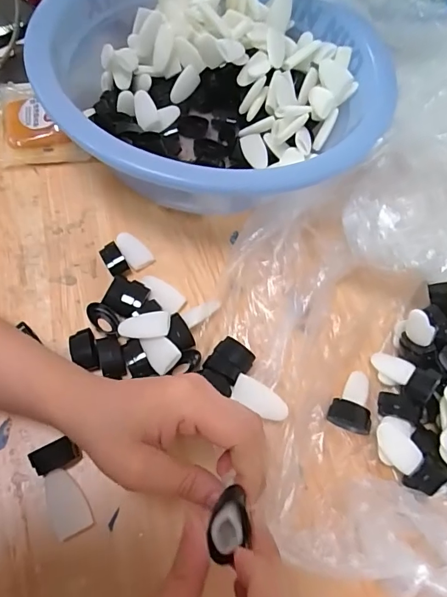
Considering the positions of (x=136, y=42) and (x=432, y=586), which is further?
(x=136, y=42)

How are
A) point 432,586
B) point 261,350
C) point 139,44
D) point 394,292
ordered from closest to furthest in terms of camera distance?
point 432,586 → point 261,350 → point 394,292 → point 139,44

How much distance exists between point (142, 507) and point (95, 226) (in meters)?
0.26

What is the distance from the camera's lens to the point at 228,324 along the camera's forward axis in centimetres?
38.6

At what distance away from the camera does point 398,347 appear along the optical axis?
40.4 cm

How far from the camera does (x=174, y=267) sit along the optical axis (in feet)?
1.35

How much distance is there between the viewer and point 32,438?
0.32 meters

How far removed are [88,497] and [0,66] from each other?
1.487ft

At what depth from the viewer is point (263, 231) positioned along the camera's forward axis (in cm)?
37.1

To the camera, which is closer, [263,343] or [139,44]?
[263,343]

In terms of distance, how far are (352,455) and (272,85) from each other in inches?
14.59

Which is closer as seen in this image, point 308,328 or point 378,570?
point 378,570

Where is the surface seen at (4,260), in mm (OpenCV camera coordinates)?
(-206, -37, 387)

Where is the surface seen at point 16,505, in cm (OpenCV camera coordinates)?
(-14.9, 14.6, 30.5)

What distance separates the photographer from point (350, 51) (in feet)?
1.48

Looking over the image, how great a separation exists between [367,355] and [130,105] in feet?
1.17

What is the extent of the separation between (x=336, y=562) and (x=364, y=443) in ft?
0.30

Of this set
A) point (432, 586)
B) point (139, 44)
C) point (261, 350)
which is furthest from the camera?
point (139, 44)

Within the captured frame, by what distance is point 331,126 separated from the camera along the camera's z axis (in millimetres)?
471

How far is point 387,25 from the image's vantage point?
1.598ft

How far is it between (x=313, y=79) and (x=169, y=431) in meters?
0.43

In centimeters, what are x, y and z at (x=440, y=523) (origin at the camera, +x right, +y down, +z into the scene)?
(14.2, 14.7, 30.5)

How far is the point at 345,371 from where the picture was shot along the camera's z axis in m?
0.39
